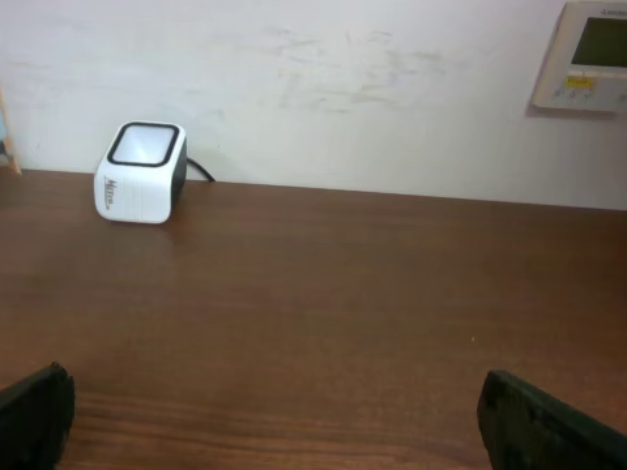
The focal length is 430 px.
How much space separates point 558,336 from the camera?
0.396m

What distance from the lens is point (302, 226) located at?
0.521 meters

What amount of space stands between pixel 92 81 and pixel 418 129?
445 millimetres

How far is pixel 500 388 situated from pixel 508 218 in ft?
1.861

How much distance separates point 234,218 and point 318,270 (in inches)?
5.52

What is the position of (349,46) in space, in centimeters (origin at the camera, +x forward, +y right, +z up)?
(53.5, 4.4, 23.7)

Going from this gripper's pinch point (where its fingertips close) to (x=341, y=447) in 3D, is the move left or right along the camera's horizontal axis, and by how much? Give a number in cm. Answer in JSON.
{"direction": "right", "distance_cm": 2.6}

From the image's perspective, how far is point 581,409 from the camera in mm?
326

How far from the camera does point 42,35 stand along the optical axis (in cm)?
50.2

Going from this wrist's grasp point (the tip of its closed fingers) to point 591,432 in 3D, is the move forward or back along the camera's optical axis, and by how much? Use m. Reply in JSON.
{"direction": "back", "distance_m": 0.025}

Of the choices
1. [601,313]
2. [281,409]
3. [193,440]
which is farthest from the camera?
[601,313]

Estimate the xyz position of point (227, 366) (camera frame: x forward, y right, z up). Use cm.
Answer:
(31.5, -6.5, -9.9)

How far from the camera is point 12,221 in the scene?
0.456m

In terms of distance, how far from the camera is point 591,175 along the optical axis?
0.648 metres

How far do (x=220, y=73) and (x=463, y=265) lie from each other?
0.380 m

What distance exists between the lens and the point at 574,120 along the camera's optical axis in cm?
60.4

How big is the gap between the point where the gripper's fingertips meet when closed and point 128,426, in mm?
218

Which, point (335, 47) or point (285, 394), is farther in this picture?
point (335, 47)

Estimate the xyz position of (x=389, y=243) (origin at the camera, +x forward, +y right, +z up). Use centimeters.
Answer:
(51.0, 8.8, -1.0)

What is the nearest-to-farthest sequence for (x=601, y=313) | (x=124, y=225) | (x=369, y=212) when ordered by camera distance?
(x=601, y=313) < (x=124, y=225) < (x=369, y=212)

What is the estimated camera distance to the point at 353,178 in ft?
2.060

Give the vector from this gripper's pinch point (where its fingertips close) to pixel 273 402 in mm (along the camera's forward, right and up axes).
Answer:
(198, -19, -82)

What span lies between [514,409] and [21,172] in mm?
680

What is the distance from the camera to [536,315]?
42.0 centimetres

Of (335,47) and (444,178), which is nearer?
(335,47)

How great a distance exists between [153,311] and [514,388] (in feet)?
1.066

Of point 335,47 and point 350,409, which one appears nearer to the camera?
point 350,409
